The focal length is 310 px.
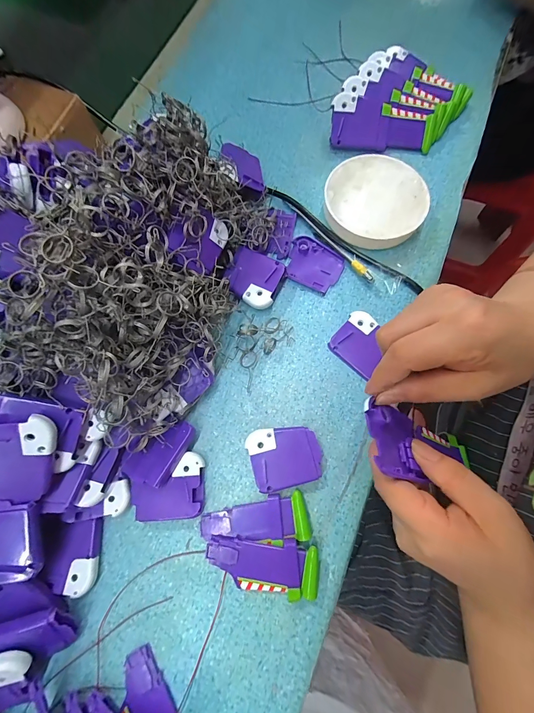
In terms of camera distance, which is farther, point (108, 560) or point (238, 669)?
point (108, 560)

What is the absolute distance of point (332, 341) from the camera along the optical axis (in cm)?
30.7

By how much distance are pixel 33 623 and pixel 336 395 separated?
28.9cm

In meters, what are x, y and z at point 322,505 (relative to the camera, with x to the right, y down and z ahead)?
(0.048, 0.130, 0.271)

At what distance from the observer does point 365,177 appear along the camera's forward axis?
0.340 m

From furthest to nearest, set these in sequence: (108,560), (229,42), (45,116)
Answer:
(229,42)
(45,116)
(108,560)

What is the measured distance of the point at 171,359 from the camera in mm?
249

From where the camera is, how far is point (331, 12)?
1.452 ft

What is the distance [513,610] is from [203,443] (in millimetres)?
244

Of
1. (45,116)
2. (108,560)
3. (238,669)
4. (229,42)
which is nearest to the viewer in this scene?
(238,669)

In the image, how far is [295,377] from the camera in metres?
0.304

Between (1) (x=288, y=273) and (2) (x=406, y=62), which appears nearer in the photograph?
(1) (x=288, y=273)

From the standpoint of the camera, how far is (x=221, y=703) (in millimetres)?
235

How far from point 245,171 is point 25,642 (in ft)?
1.474

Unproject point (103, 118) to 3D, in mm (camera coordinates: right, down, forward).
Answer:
(-193, -280, 366)

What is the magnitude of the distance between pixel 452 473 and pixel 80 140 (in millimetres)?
467

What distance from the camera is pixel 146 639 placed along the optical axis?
0.812 ft

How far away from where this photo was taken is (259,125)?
386mm

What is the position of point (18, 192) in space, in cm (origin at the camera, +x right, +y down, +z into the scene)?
(-19.0, -12.5, 23.7)

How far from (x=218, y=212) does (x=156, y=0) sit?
558 mm

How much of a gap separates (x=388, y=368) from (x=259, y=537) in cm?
17.8

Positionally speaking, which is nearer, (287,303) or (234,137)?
(287,303)

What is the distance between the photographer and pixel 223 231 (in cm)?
29.7
